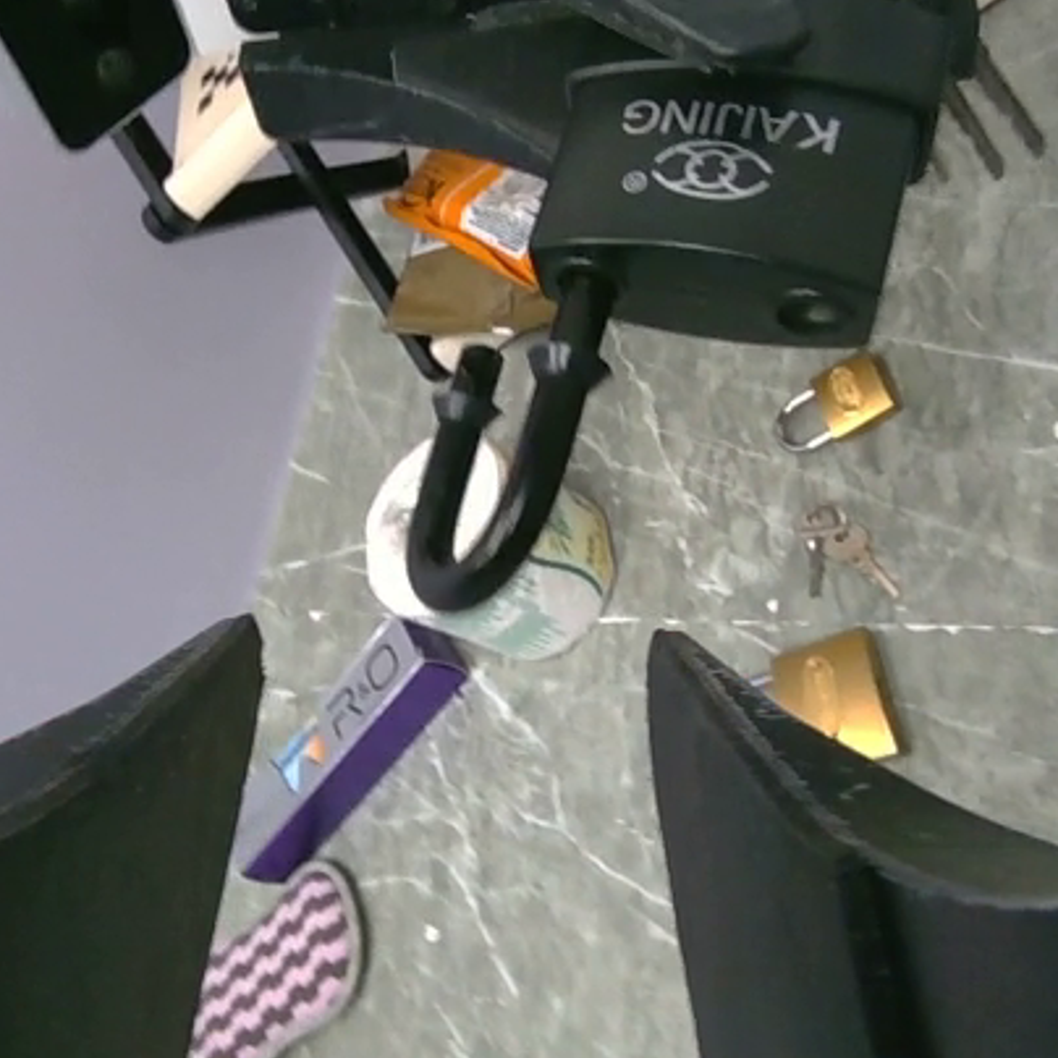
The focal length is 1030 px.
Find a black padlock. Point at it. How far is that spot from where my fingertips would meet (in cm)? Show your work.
Where the fingertips would meet: at (453, 655), depth ≈ 14.9 cm
Black padlock: at (734, 197), depth ≈ 14.5 cm
Ahead = object depth − fingertip depth = 14.5 − 14.9 = -0.4 cm
Right of the fingertips ≈ 4.0 cm
Down from the fingertips ≈ -6.5 cm
Total distance = √(ahead² + right² + down²) = √((-0.4)² + 4.0² + (-6.5)²) = 7.6 cm
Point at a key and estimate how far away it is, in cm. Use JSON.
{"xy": [849, 546], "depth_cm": 46.5}
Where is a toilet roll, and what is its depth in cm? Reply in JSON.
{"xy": [553, 603], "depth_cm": 52.9}
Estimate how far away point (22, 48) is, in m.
0.207
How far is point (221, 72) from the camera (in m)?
0.576
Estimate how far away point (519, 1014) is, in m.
0.500
